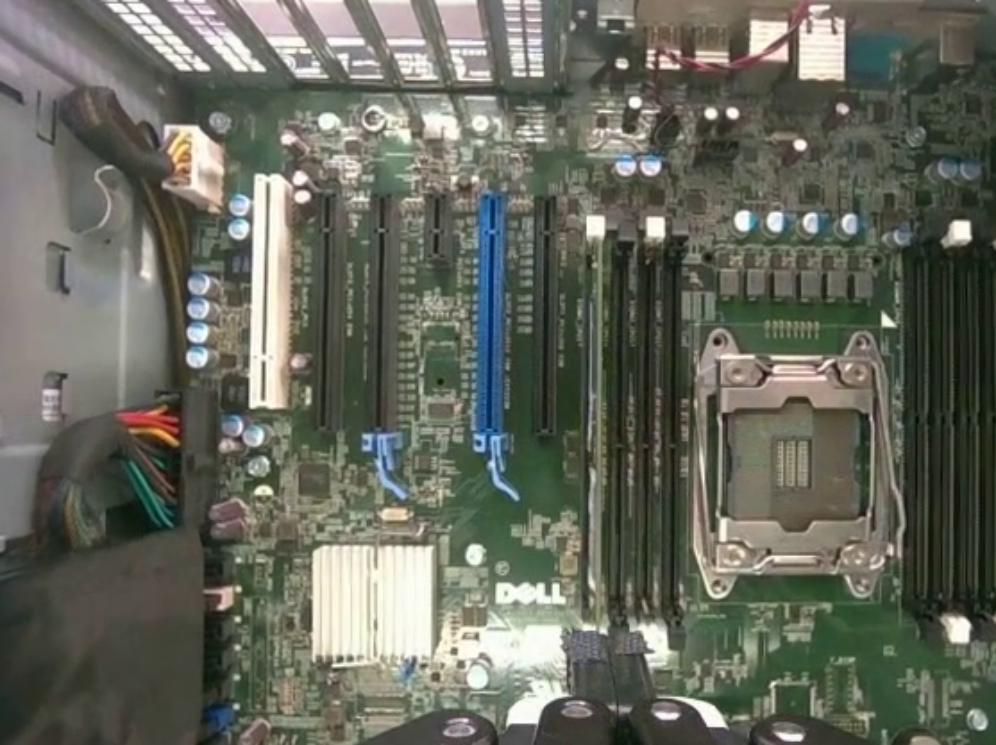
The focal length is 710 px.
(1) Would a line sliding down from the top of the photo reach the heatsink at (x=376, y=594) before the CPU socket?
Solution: no
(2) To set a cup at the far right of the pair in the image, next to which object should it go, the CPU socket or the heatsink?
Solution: the CPU socket
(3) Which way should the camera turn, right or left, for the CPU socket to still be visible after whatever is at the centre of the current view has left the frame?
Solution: right
